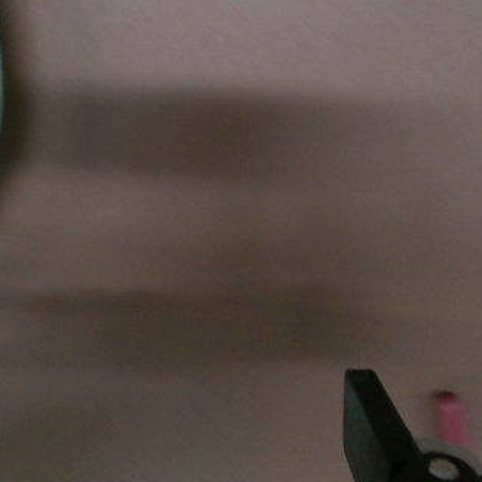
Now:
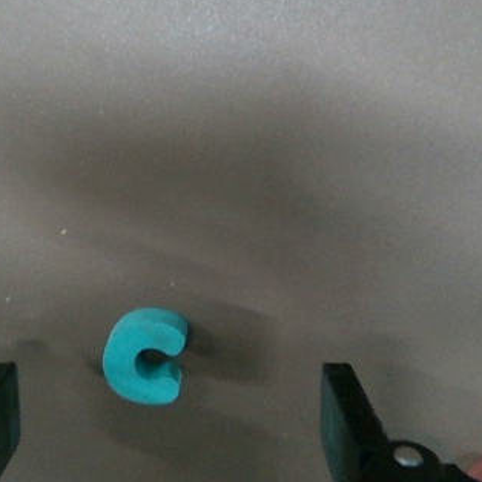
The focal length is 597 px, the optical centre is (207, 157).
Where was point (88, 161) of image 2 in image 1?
out of view
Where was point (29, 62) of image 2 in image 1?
[461, 63]
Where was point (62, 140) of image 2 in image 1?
out of view
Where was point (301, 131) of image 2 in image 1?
out of view
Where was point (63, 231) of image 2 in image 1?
out of view
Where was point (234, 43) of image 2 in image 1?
out of view
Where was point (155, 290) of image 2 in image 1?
out of view
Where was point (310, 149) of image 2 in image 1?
out of view
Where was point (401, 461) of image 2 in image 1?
on the gripper
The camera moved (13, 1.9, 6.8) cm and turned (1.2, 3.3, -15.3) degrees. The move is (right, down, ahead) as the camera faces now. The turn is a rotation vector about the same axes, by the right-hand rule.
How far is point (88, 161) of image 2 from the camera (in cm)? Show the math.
Same point in image 1: out of view, so can't triangulate
Estimated depth ≈ 15.6 cm
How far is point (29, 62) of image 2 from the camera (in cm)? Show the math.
Same point in image 1: (461, 63)
Lens distortion: small
With the camera's turn undone = (461, 63) rotated by (-1.2, -3.3, 15.3) degrees = (435, 142)
Shift in x = 435 - 29 = 406 px
Pixels from centre = 435 - 207 = 228 px
Depth = (focal length × move right - pixels from centre × move ahead) / shift = (597 × 13 - 228 × 6.8) / 406 = (7761 - 1550.4) / 406 = 6210.6 / 406 = 15.3 cm
